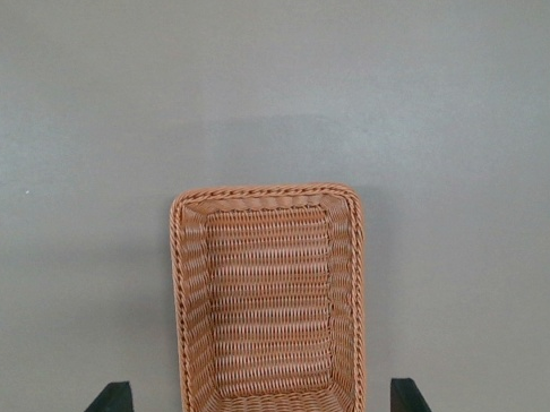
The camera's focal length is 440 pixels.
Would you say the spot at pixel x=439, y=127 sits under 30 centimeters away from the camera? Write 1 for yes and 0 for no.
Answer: 0
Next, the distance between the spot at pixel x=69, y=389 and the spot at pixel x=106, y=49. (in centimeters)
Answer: roughly 48.4 centimeters
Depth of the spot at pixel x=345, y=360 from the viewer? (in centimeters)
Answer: roughly 59.0 centimeters
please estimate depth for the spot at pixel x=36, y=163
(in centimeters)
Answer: roughly 61.5 centimeters
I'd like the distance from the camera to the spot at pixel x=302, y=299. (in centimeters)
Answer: roughly 61.6 centimeters
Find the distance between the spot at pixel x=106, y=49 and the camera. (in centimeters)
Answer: roughly 60.3 centimeters
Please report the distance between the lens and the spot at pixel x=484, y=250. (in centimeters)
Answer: roughly 61.0 centimeters
